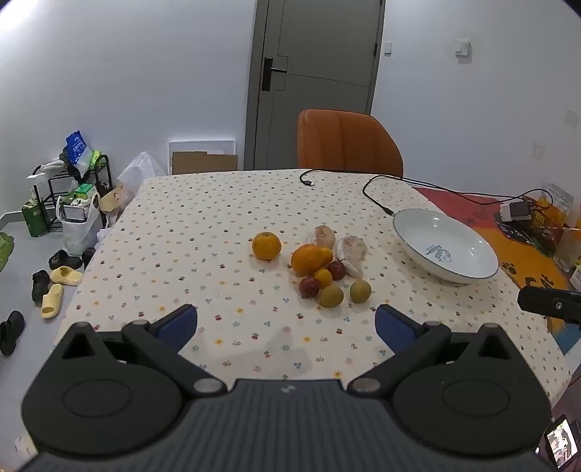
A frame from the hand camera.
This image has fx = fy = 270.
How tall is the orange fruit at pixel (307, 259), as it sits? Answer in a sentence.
The orange fruit at pixel (307, 259) rises 3.8 cm from the tabletop.

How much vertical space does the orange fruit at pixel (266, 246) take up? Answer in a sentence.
As it sits, the orange fruit at pixel (266, 246) is 3.3 cm tall.

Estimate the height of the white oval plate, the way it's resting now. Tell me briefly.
The white oval plate stands 4.0 cm high.

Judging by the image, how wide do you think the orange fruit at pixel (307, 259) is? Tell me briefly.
The orange fruit at pixel (307, 259) is roughly 4.2 cm across.

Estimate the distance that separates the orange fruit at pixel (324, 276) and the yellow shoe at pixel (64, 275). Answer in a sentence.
The orange fruit at pixel (324, 276) and the yellow shoe at pixel (64, 275) sit about 161.7 cm from each other.

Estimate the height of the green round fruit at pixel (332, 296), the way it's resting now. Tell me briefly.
The green round fruit at pixel (332, 296) stands 1.9 cm high.

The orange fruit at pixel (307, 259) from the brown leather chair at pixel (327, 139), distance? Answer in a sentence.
A string stretched from the orange fruit at pixel (307, 259) to the brown leather chair at pixel (327, 139) would measure 59.2 cm.

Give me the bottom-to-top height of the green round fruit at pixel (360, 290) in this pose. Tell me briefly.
The green round fruit at pixel (360, 290) stands 2.0 cm high.

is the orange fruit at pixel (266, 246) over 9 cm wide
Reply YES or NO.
NO

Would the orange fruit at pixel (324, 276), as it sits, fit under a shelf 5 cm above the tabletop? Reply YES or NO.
YES

